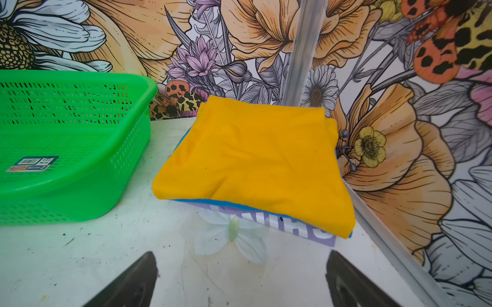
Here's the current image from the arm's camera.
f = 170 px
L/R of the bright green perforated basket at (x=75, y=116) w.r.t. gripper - left
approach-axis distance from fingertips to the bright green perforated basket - 10.9 inches
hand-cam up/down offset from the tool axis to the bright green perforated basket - up 0.5 inches
